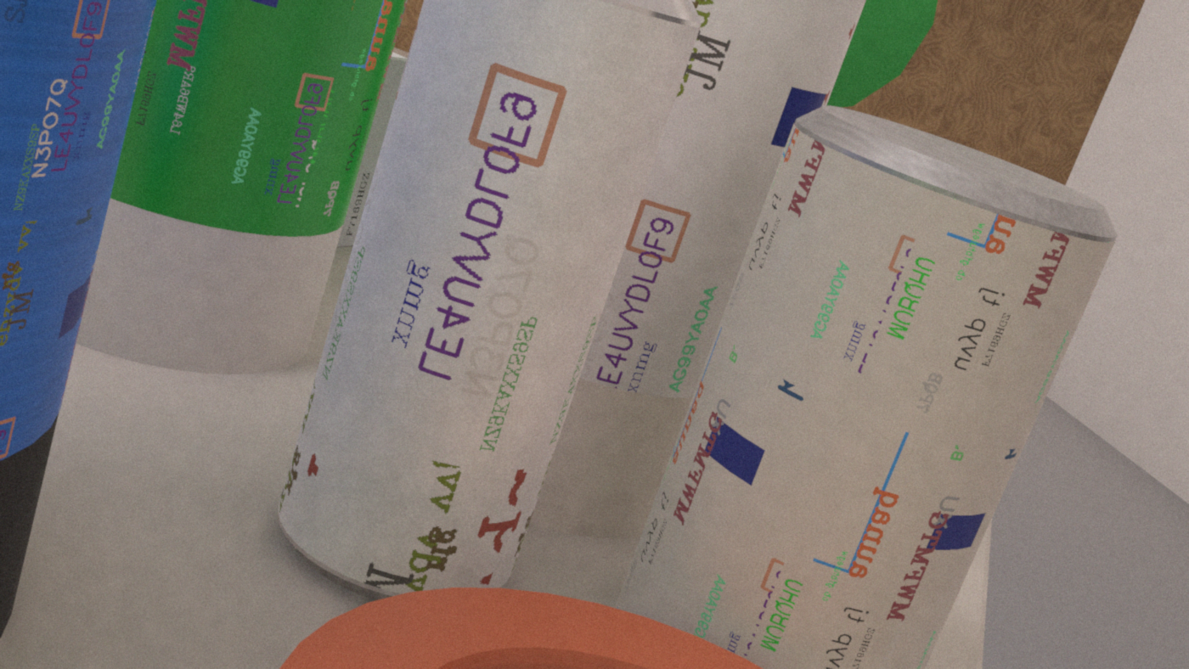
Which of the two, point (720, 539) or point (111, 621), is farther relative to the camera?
point (720, 539)

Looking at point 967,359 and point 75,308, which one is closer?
point 75,308

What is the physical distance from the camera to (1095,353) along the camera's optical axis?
4068mm

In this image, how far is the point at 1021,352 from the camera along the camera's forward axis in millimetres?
262

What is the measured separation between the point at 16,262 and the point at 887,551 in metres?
0.162

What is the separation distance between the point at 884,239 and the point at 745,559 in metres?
0.068

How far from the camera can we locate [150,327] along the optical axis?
364 mm

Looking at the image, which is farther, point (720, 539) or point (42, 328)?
point (720, 539)

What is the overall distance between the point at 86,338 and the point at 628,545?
149 mm

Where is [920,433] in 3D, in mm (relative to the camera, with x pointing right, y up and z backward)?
(60, -18, -262)

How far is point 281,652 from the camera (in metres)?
0.264

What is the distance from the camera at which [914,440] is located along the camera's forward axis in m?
0.262

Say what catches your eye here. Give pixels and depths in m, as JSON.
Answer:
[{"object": "can", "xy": [864, 396], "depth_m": 0.261}]

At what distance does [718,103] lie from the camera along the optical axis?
32.3 centimetres

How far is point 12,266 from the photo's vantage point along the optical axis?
199 millimetres

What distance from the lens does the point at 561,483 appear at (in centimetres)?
34.9

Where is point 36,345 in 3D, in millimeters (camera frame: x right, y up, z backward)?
(-83, -2, -212)
